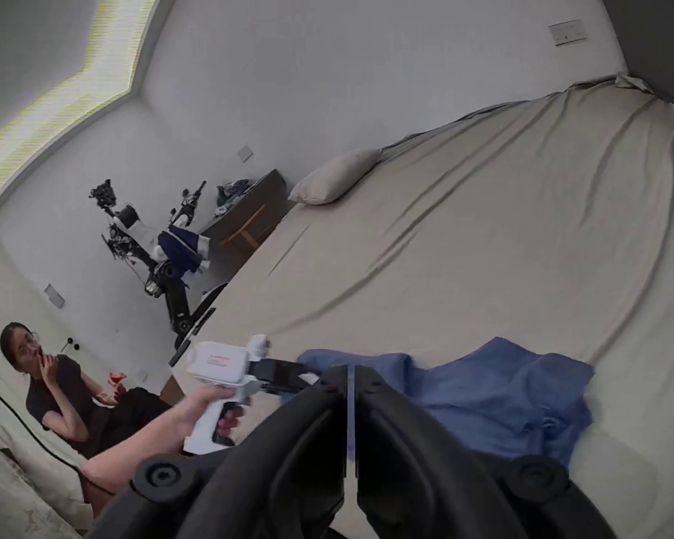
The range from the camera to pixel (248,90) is 144.7 cm.
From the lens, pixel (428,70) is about 96.1 cm away.
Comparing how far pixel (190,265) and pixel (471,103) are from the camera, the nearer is pixel (471,103).
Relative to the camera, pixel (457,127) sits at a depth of 101.0 cm.
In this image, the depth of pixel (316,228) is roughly 108.2 cm.
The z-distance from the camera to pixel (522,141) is 61.7 cm.
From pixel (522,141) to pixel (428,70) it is 66.3 cm.
